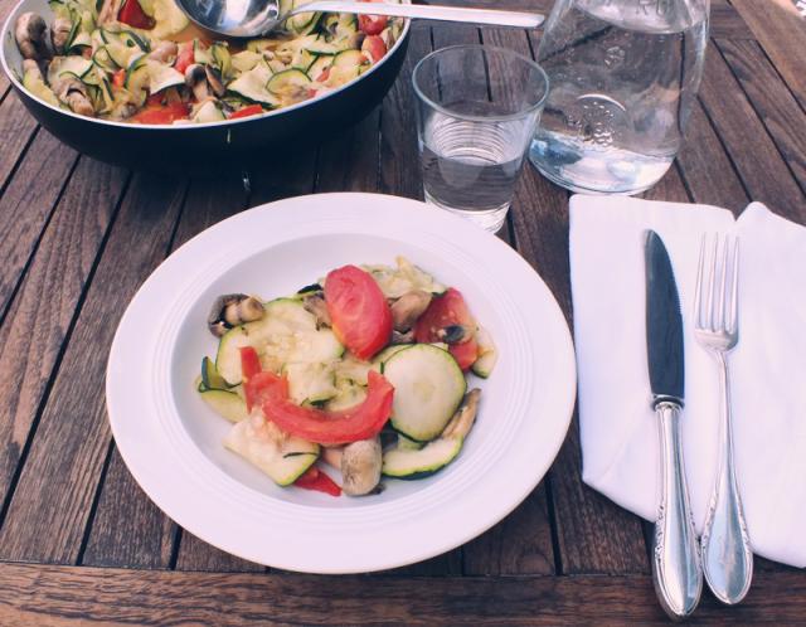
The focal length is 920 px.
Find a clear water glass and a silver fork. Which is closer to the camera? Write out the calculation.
Clear water glass: pixel (475, 127), depth ≈ 54.9 cm
Silver fork: pixel (724, 495), depth ≈ 45.0 cm
Depths: 45.0 < 54.9
Closer: silver fork
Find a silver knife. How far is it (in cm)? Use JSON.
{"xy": [670, 408], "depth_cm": 48.7}
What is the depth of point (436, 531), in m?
0.411
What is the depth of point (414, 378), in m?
0.461
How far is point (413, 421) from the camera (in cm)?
46.0
